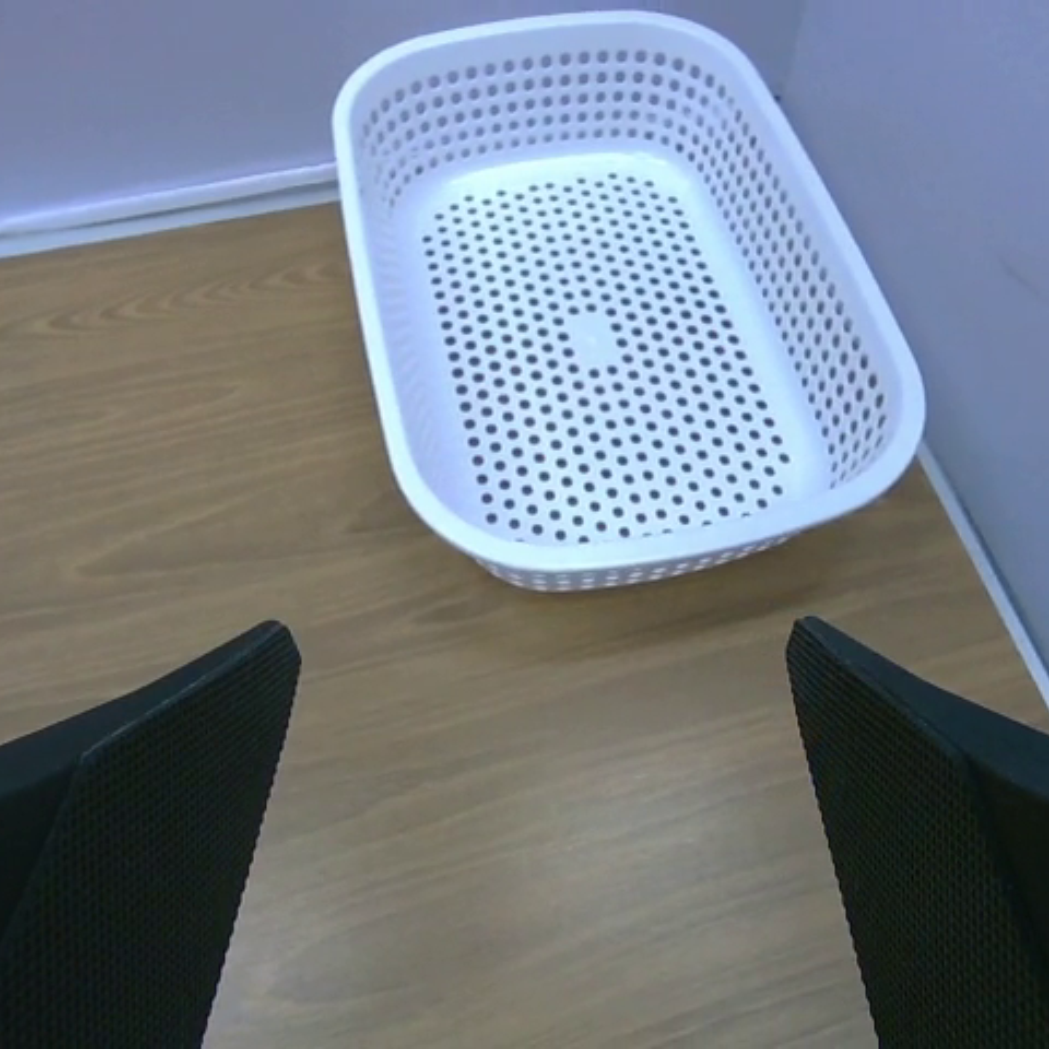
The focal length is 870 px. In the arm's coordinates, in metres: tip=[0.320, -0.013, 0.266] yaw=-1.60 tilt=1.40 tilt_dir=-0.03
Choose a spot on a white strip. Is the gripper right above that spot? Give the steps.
White strip: at (936, 470)
Where the gripper would land: (546, 870)
Offset right in the image ≈ 0.214 m
Offset up in the image ≈ 0.207 m
Image right, in the arm's axes = (cos(yaw), sin(yaw)) = (cos(-1.60), sin(-1.60)) = (-0.029, -1.000)
Image up, in the arm's axes = (-sin(yaw), cos(yaw)) = (1.000, -0.029)
Move = offset right × image right + offset up × image up = 0.214 × (-0.029, -1.000) + 0.207 × (1.000, -0.029) = (0.201, -0.220) m
Goal = tip + move = (0.320, -0.013) + (0.201, -0.220) = (0.521, -0.233) m
Distance to move = √(0.201² + (-0.220)²) = 0.298 m
Lined up (within 0.02 m)? 0.298 ≥ 0.02, so no
